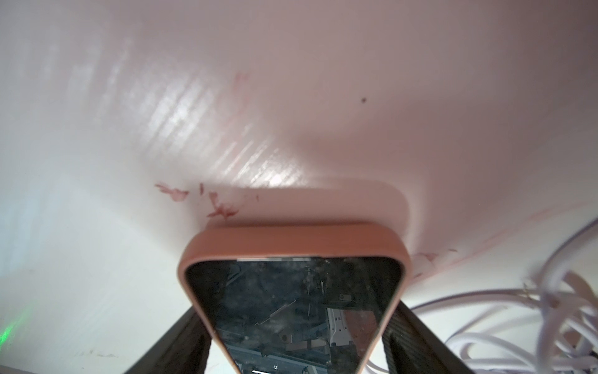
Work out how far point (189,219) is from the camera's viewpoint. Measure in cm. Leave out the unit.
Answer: 7.3
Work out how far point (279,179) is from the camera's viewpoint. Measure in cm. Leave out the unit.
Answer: 6.2
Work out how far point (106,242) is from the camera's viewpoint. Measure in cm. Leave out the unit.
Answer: 8.1
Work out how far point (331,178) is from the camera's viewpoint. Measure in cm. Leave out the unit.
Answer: 6.1
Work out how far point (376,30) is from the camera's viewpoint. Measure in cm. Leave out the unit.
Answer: 4.2
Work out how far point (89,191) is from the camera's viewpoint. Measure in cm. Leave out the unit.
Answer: 6.7
